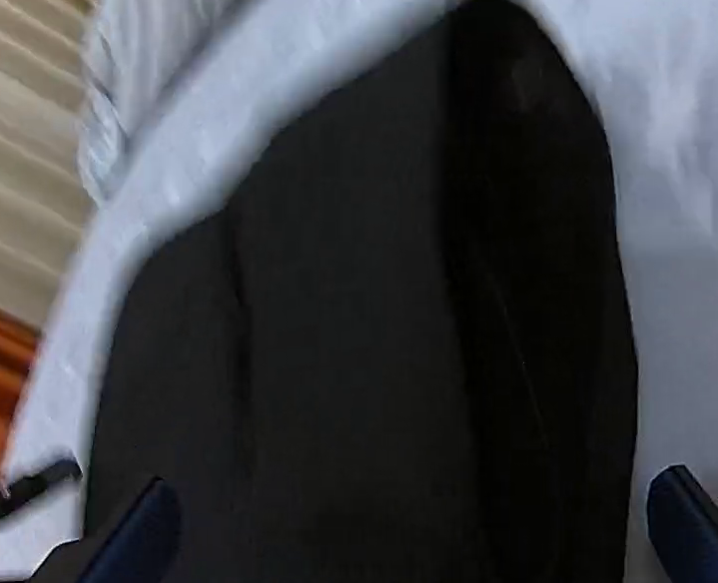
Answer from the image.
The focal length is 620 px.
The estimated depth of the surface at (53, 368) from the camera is 79.3 centimetres.
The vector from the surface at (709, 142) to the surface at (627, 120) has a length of 3.1 centimetres.
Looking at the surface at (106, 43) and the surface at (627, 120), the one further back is the surface at (106, 43).
